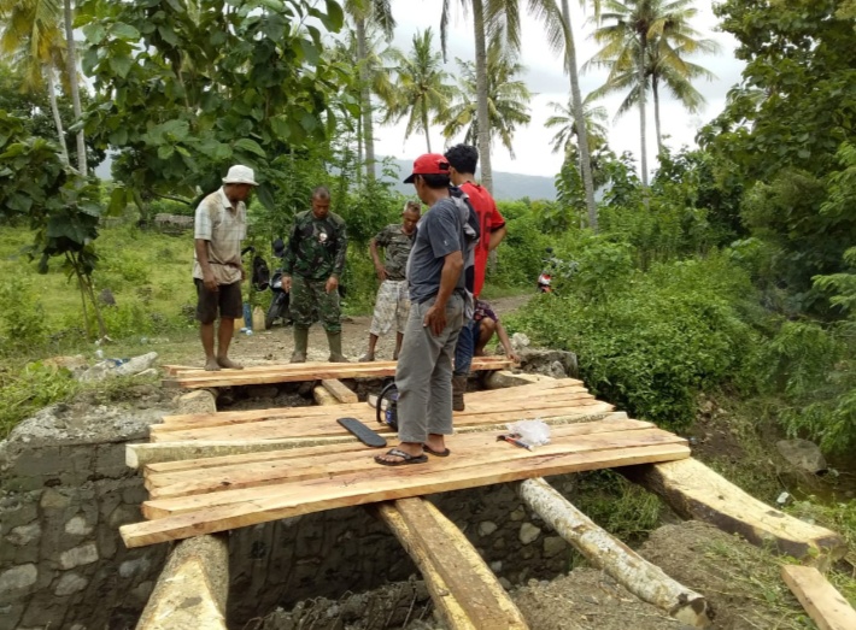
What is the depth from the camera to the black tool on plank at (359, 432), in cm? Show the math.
Edges: (339, 417), (383, 447)
True size across the view ≈ 30.4 cm
Apparent size = √((383 − 339)² + (447 − 417)²) = 53 px
Focal length ≈ 680 px
Distance = focal length × true size / apparent size = 680 × 30.4 / 53 = 390.0 cm
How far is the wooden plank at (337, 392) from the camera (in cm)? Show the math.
Edges: (324, 379), (354, 403)
True size across the view ≈ 28.0 cm
Apparent size = √((354 − 324)² + (403 − 379)²) = 38 px
Distance = focal length × true size / apparent size = 680 × 28.0 / 38 = 501.1 cm
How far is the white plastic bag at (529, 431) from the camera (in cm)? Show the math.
Edges: (509, 432), (550, 429)
True size across the view ≈ 24.2 cm
Apparent size = √((550 − 509)² + (432 − 429)²) = 41 px
Distance = focal length × true size / apparent size = 680 × 24.2 / 41 = 401.4 cm
